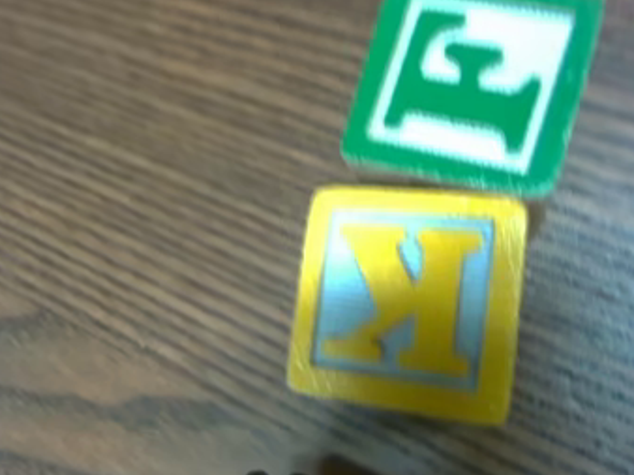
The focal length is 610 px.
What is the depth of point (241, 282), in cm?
12.3
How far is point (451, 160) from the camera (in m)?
0.083
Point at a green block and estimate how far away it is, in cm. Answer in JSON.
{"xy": [460, 121], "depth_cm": 8.4}
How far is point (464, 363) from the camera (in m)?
0.079
